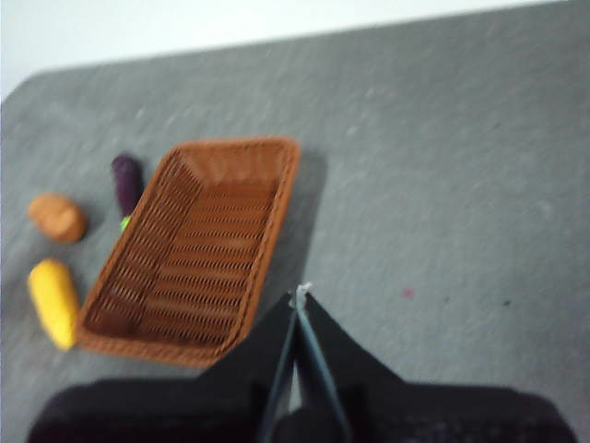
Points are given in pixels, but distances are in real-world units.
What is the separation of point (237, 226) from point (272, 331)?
429 millimetres

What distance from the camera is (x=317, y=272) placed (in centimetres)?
46.0

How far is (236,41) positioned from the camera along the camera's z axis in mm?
792

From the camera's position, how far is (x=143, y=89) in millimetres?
781

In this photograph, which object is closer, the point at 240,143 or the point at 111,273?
the point at 111,273

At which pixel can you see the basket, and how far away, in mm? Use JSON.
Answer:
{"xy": [210, 249], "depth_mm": 508}

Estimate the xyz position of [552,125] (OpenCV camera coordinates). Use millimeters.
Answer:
(299, -113, 499)

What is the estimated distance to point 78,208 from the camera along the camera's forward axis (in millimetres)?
625

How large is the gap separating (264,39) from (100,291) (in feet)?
1.809

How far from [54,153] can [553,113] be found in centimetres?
76.7

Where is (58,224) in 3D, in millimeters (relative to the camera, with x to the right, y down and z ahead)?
(-323, 6, 554)

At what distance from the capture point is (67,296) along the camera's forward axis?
1.647 feet

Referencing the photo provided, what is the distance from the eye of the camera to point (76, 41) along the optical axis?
86.0 cm

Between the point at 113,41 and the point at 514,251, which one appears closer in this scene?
the point at 514,251

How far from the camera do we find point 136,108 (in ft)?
2.454

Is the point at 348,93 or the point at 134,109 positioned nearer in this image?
the point at 348,93

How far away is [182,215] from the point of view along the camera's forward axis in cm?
54.9

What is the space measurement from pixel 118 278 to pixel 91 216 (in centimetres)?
19.5
